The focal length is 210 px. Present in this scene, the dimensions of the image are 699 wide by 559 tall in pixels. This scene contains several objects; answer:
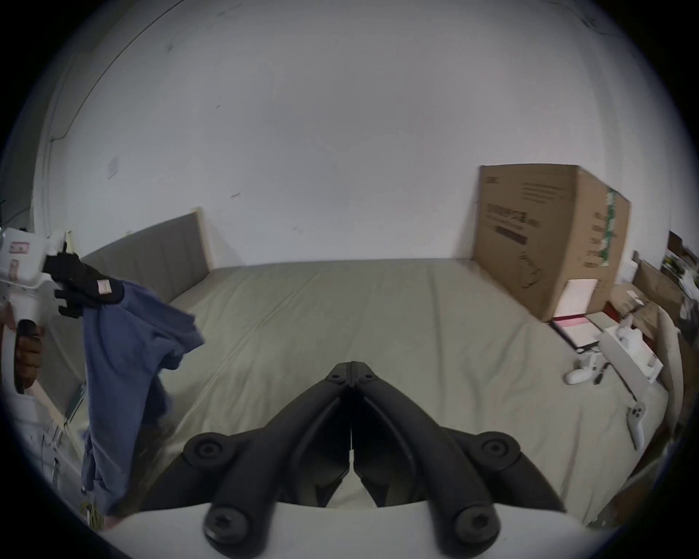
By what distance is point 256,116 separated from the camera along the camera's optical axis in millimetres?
746

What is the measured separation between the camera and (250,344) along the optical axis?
486 millimetres

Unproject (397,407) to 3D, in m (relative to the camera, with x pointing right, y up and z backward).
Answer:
(0.018, -0.048, -0.067)

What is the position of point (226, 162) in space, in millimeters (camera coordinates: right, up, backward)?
(-642, 617, -846)

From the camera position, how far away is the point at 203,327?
0.550 m

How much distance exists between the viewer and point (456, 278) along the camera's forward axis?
0.785m

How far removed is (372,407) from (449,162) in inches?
42.14

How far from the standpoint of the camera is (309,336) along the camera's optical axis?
51.9cm

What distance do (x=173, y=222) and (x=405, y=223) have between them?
1.153 m

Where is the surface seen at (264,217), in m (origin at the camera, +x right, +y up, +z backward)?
(-0.434, 0.318, -0.973)

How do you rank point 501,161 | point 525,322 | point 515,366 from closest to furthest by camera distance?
point 515,366 → point 525,322 → point 501,161

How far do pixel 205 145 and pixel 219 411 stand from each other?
1.238 m

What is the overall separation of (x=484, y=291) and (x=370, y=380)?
0.763 m

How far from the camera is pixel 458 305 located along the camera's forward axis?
0.604m

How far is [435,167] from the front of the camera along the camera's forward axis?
0.832 m

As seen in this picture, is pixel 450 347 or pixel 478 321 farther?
pixel 478 321

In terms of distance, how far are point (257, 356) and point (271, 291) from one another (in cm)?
34.8

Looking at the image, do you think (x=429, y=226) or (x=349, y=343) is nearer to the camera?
(x=349, y=343)

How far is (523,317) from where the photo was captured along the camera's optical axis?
1.641 feet

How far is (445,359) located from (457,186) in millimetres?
840

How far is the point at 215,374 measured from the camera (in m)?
0.386

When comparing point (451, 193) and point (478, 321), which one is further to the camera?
point (451, 193)

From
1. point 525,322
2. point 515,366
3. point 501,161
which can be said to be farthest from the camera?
point 501,161
